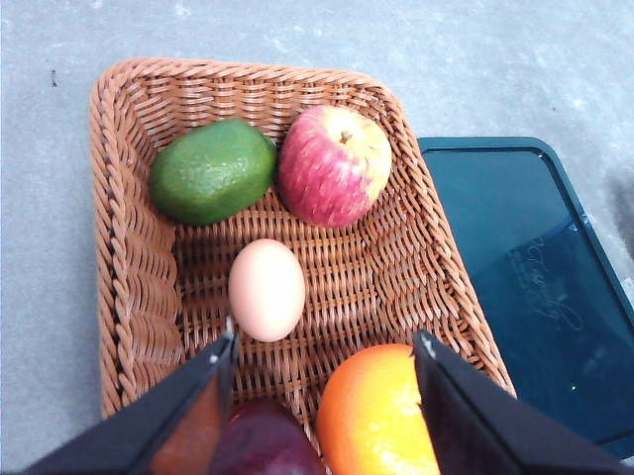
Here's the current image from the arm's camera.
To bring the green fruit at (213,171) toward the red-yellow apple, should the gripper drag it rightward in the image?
Yes
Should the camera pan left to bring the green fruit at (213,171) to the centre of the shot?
Yes
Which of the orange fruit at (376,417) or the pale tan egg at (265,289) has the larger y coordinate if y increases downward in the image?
The orange fruit
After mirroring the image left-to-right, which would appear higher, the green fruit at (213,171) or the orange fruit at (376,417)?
The green fruit
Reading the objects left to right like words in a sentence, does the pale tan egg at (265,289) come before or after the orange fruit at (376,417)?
Before
